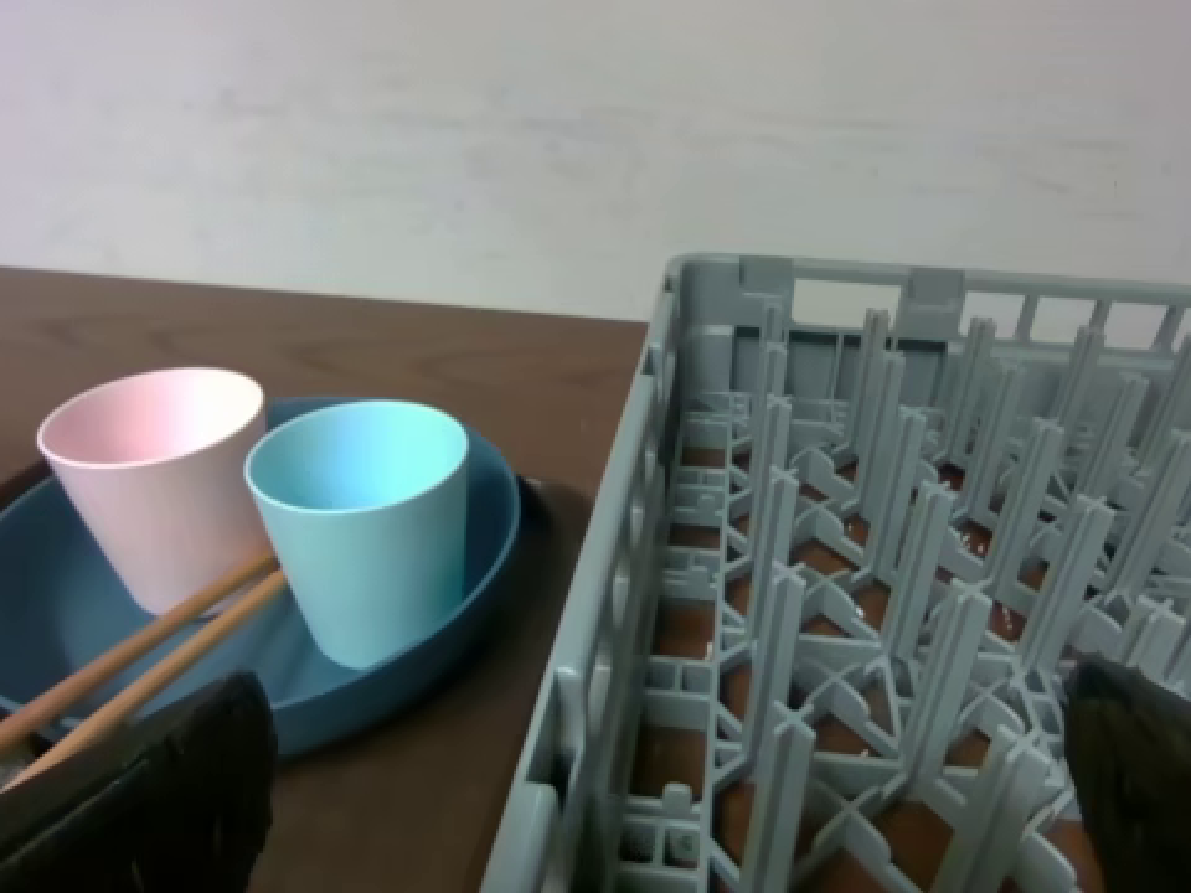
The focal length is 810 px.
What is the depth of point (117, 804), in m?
0.07
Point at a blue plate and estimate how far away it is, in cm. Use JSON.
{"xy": [40, 608], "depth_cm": 30.6}
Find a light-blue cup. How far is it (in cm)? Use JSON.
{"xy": [358, 467], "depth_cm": 31.4}
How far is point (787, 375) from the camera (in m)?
0.47
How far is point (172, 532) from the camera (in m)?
0.29
